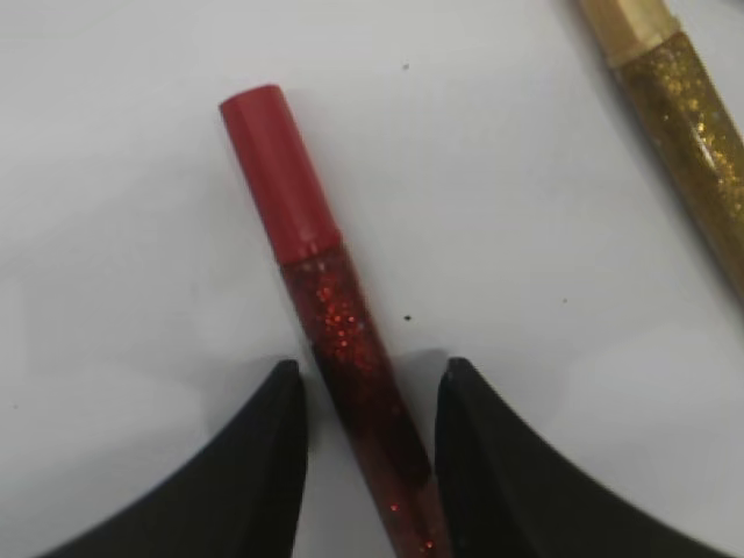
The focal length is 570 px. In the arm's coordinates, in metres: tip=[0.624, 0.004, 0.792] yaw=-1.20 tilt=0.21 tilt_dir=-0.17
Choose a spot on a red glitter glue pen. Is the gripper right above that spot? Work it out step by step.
Red glitter glue pen: at (320, 291)
Spot straight below the gripper: (368, 376)
Error right in the picture ≈ -0.010 m
Error up in the picture ≈ 0.021 m
Picture right, in the arm's axes = (cos(yaw), sin(yaw)) = (cos(-1.20), sin(-1.20)) = (0.362, -0.932)
Picture up, in the arm's axes = (-sin(yaw), cos(yaw)) = (0.932, 0.362)
Move = error right × picture right + error up × picture up = -0.010 × (0.362, -0.932) + 0.021 × (0.932, 0.362) = (0.016, 0.017) m
New position = tip + move = (0.624, 0.004) + (0.016, 0.017) = (0.640, 0.021) m
Length of the move = √(0.016² + 0.017²) = 0.023 m
Lined up (within 0.02 m)? 0.023 ≥ 0.02, so no
